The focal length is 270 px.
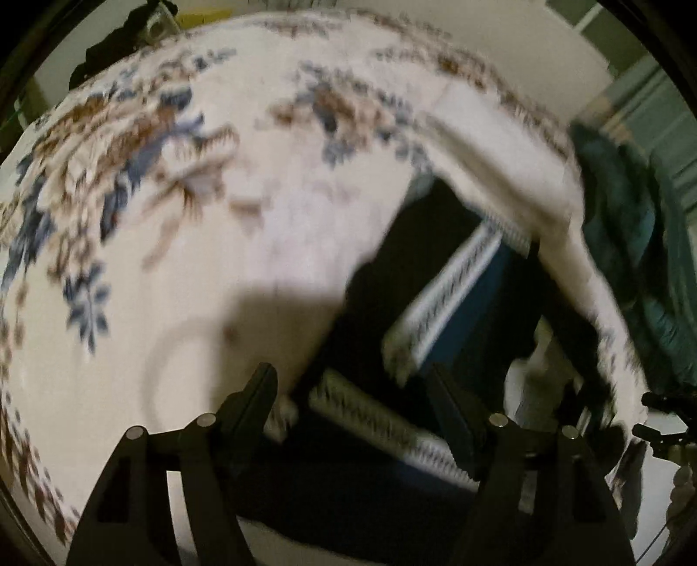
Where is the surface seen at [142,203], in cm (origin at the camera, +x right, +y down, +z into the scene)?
(-16.7, -7.6, 15.5)

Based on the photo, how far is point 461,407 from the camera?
0.081m

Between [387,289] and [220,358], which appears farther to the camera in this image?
[387,289]

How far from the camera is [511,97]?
503 mm

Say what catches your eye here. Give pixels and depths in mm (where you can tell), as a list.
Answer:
- dark garment (426, 271): 201 mm
- floral blanket (182, 182): 170 mm
- cream blanket (270, 225): 183 mm
- teal cloth (627, 225)

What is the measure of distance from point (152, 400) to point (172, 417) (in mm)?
17

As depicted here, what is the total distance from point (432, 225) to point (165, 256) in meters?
0.215

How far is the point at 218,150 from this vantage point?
0.619 feet

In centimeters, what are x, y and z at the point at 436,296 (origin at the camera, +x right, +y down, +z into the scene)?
(6.4, -0.1, 19.5)

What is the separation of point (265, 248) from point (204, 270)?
1.80 inches

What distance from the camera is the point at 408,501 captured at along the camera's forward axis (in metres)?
0.147

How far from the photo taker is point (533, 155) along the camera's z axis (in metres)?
0.280

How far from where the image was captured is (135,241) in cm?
14.6

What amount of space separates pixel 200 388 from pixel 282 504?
0.088 m

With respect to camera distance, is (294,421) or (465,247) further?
(465,247)

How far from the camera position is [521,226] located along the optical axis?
29.7 centimetres

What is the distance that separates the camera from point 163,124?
180 mm

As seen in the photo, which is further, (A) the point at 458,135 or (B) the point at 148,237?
(A) the point at 458,135
